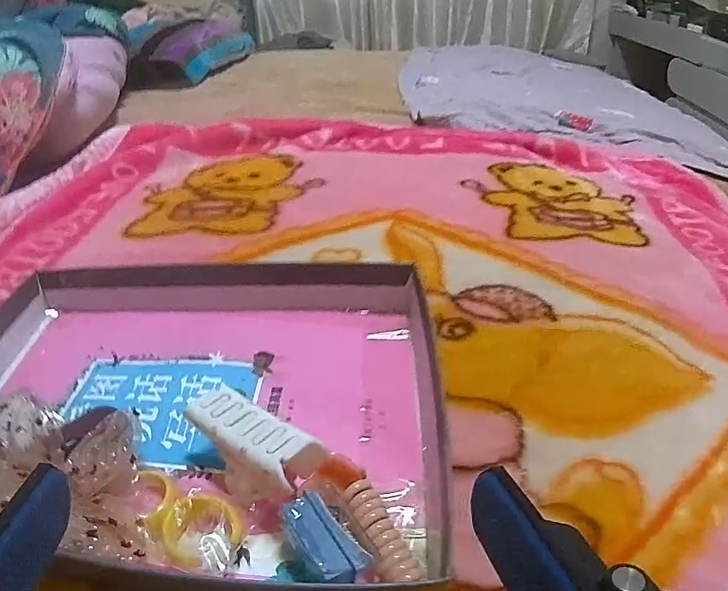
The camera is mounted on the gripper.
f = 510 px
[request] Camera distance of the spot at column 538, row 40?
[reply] The spot at column 538, row 40 sits 239.0 centimeters from the camera.
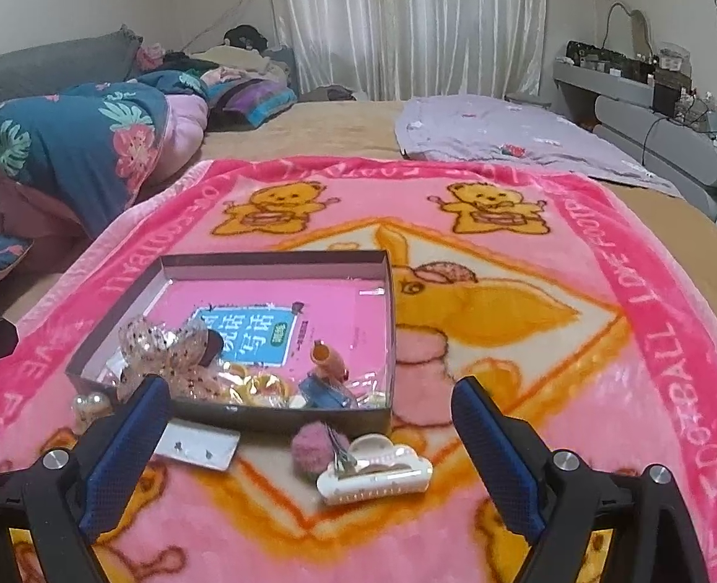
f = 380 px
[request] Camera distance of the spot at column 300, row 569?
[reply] The spot at column 300, row 569 sits 18.9 centimeters from the camera.
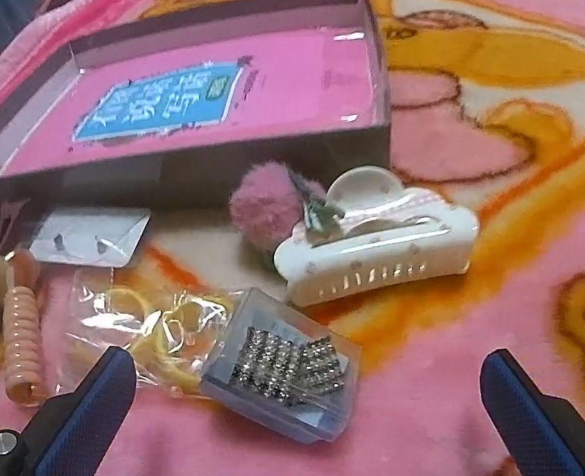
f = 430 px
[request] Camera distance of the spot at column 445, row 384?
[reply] The spot at column 445, row 384 sits 13.2 centimeters from the camera.
